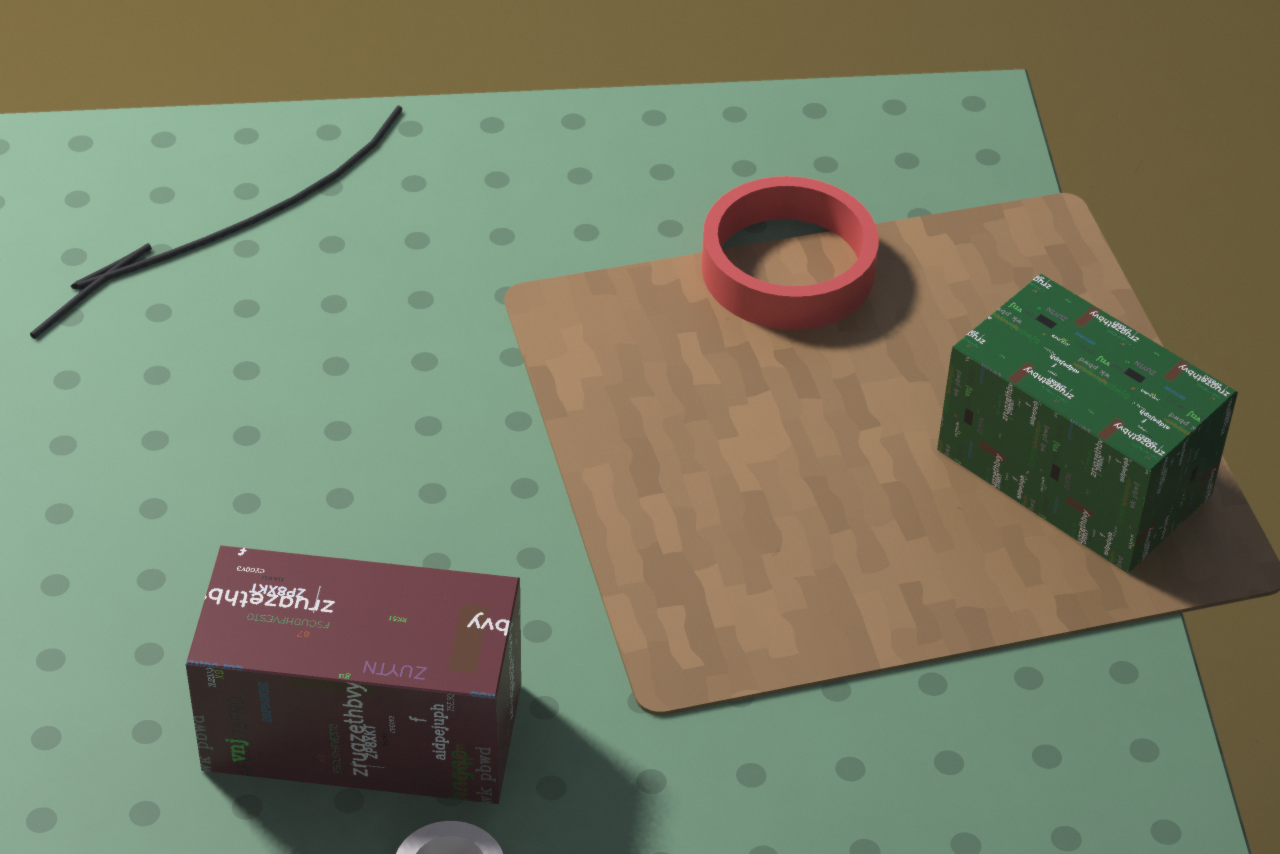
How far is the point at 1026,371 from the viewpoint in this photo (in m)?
1.36

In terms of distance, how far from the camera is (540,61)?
2686 mm

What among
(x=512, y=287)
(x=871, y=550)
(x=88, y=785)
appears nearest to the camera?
(x=88, y=785)

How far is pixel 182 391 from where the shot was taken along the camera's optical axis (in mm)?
1441

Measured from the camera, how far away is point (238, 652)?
123.0 centimetres

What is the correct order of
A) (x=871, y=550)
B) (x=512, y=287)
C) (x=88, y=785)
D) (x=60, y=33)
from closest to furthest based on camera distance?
(x=88, y=785)
(x=871, y=550)
(x=512, y=287)
(x=60, y=33)

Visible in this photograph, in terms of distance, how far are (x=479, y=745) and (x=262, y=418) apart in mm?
263

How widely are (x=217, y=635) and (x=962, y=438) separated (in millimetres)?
386

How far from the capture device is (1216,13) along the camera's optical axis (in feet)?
9.05

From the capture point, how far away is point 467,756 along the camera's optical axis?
125.0 centimetres

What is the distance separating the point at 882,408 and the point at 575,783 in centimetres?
27.5

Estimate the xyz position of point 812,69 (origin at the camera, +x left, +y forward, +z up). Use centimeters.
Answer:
(-16.1, 268.7, 33.4)

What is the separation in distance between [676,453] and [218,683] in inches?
11.30

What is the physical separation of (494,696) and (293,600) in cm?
10.3

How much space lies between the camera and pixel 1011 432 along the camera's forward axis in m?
1.37

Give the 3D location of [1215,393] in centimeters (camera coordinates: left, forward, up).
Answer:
(-27.0, 135.0, 1.6)

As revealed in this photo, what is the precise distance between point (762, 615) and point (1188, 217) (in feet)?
4.32

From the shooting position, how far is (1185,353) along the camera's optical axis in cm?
244.3

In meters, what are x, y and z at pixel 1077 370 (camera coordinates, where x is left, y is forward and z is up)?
(-0.206, 1.358, 0.027)

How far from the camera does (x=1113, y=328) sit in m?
1.38

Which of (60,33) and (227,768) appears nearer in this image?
(227,768)
